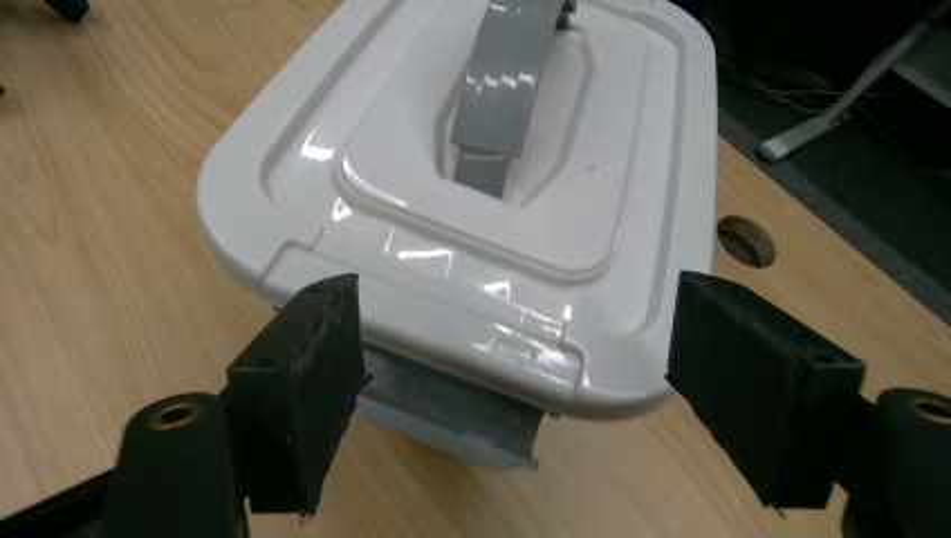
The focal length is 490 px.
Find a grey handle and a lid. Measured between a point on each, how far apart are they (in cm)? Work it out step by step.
Grey handle: pixel (496, 106), depth ~ 16.5 cm
Lid: pixel (519, 279), depth ~ 15.9 cm
Offset in the image plane ~ 5.9 cm
Depth offset = 16.5 - 15.9 = 0.6 cm
Distance = sqrt(offset in the image plane**2 + depth offset**2) = sqrt(5.9**2 + 0.6**2) = 5.9 cm
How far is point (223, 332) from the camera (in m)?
0.256
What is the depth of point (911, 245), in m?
1.459
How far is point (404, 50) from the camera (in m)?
0.203
